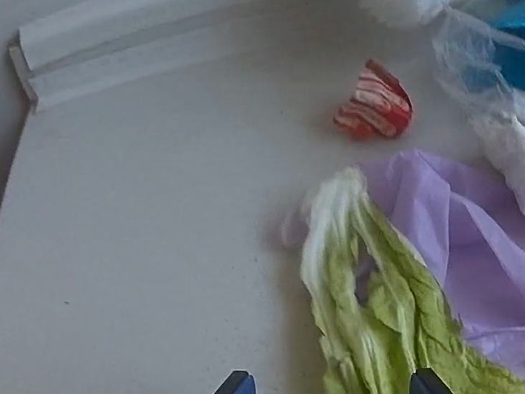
Where in the image can you see the purple bag? Write "missing" for anything that's not in the picture.
(x=483, y=261)

Range to the cabbage leaf at pixel (x=376, y=332), in inches? Roughly is fine. Reply in plain English. Write "missing" for anything that's not in the picture.
About 8 in.

is there a red wrapper here
Reply YES or NO.
YES

